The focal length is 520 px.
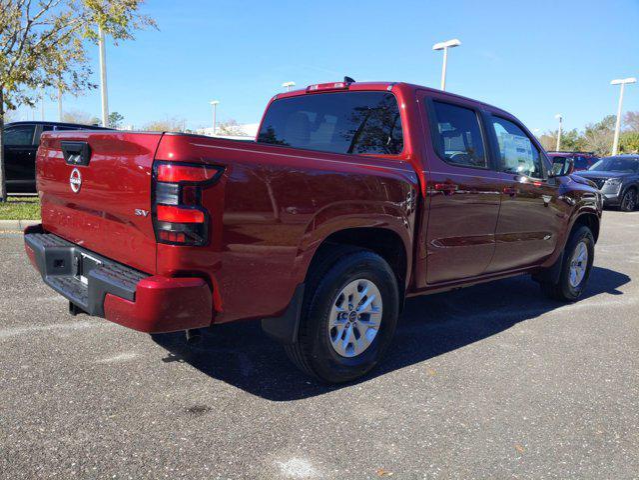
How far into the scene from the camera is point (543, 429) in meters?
2.86

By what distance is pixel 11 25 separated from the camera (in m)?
9.87

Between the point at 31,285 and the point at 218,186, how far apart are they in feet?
11.9

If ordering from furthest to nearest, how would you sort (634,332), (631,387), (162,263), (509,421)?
(634,332)
(631,387)
(509,421)
(162,263)

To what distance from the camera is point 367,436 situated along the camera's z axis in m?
2.70

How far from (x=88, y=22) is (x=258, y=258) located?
375 inches

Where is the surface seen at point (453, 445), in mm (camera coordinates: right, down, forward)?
(680, 1039, 2652)

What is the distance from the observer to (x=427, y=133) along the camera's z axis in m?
3.73

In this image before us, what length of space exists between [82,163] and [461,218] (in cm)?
261

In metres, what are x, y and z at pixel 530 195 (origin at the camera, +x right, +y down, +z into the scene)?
(1.90, -0.40, 4.71)

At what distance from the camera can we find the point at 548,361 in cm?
385

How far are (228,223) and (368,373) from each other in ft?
5.22

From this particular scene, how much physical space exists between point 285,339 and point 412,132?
1.70 meters

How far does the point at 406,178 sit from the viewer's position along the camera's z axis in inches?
136

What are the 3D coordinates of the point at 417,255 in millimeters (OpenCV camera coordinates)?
(691, 109, 3678)

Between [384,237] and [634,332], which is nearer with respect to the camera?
[384,237]

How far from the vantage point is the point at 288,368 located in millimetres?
3500

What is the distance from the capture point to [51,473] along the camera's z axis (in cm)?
225

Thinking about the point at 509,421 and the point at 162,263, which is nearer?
the point at 162,263

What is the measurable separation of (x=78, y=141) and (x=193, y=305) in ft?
4.21

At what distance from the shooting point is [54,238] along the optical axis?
3432mm

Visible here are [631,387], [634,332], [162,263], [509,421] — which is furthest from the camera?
[634,332]

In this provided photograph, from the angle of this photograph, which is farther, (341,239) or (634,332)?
(634,332)
